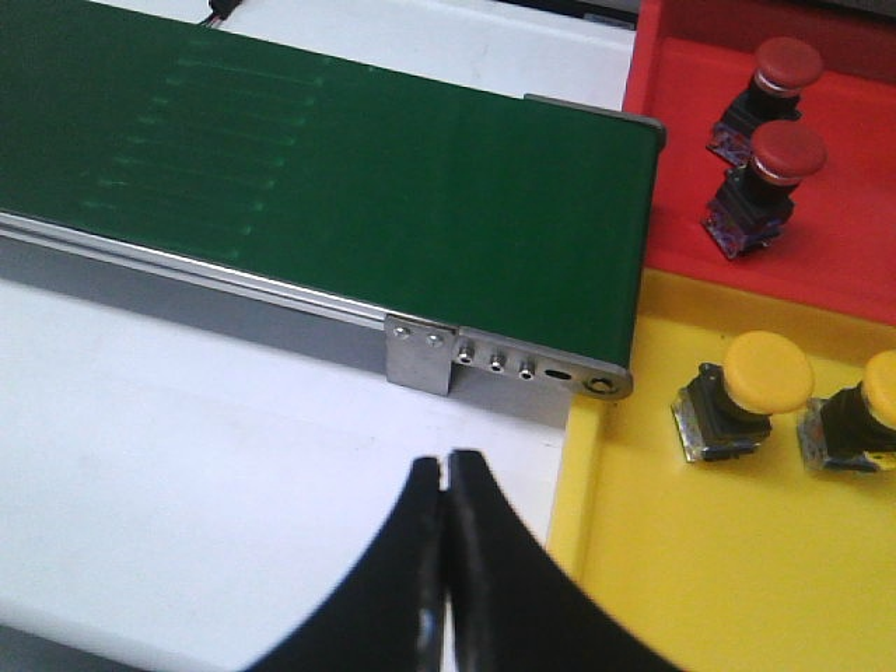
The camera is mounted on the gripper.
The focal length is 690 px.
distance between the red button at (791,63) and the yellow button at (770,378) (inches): 8.1
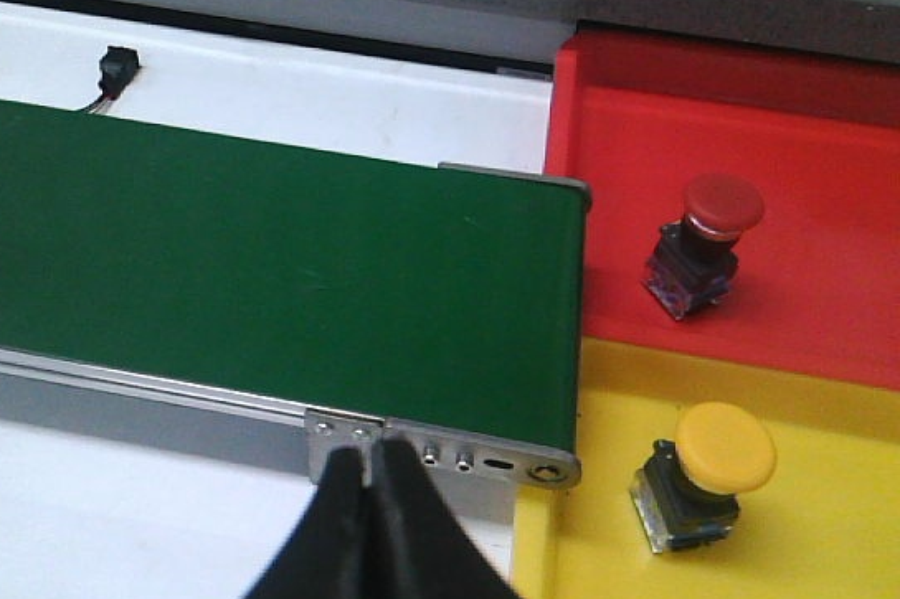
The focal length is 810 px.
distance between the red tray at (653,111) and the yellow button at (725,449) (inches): 11.8
